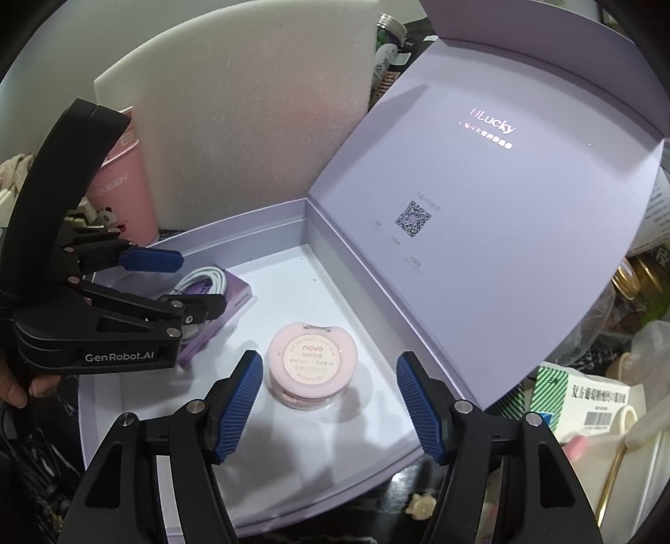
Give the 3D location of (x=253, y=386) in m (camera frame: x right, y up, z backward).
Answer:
(-0.032, -0.042, -0.098)

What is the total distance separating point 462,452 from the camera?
0.054 metres

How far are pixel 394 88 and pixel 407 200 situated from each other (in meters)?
0.123

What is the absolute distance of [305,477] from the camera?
0.131m

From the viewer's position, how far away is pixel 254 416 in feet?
0.513

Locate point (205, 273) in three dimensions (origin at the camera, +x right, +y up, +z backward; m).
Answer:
(-0.106, 0.010, -0.200)

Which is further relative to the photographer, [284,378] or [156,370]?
[156,370]

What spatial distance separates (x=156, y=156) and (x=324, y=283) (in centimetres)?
23.8

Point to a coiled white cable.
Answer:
(212, 275)

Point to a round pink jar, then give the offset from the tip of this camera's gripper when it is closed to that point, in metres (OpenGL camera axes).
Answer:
[312, 362], offset (-0.012, -0.010, -0.021)

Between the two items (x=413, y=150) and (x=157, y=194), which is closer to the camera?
(x=413, y=150)

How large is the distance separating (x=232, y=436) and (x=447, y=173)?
0.174m

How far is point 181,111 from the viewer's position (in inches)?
6.97

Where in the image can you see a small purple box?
(239,289)

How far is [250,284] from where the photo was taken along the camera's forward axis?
0.703 feet

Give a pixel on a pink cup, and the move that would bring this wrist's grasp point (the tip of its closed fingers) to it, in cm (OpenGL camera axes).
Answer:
(126, 188), offset (-21.7, 13.9, -6.5)

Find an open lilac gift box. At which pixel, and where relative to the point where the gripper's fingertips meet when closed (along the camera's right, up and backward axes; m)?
(236, 221), offset (-0.086, 0.094, -0.088)

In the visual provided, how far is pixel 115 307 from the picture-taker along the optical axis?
0.094 metres

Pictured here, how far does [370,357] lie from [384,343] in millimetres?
17

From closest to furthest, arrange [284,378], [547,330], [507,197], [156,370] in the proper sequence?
[547,330] < [507,197] < [284,378] < [156,370]

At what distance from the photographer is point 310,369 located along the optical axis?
0.484ft

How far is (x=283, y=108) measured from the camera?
0.181m
